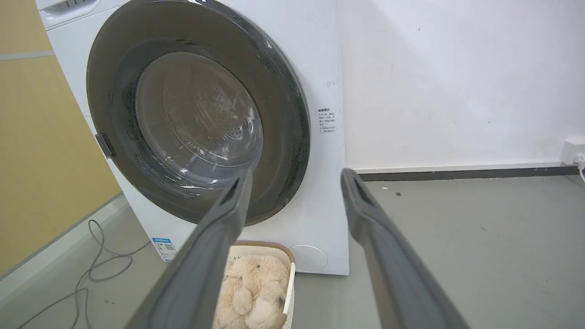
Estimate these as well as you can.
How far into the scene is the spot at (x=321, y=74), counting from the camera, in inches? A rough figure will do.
Estimated at 15 in.

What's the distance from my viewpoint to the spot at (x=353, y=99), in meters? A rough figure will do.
Estimated at 0.88 m.

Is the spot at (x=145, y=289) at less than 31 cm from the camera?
nope

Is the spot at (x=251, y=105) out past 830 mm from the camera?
nope

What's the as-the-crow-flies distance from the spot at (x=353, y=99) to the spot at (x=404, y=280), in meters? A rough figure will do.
approx 0.89 m

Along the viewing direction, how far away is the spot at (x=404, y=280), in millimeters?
Depth: 62 mm.

